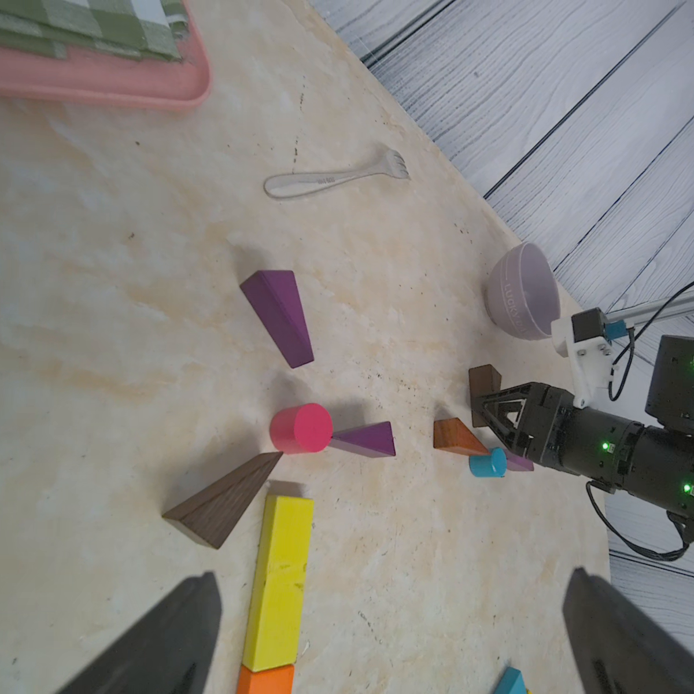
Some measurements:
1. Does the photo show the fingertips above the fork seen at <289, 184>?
No
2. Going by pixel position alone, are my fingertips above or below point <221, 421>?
Below
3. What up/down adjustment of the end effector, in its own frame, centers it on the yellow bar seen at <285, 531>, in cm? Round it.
Down 11 cm
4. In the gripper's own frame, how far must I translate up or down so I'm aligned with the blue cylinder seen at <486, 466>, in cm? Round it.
Down 18 cm
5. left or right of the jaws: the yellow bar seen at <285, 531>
Left
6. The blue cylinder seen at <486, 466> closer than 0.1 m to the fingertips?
No
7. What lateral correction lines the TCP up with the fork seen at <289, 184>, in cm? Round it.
Left 7 cm
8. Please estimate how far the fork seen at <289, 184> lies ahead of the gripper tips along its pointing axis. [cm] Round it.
27 cm
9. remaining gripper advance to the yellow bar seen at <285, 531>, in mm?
110 mm
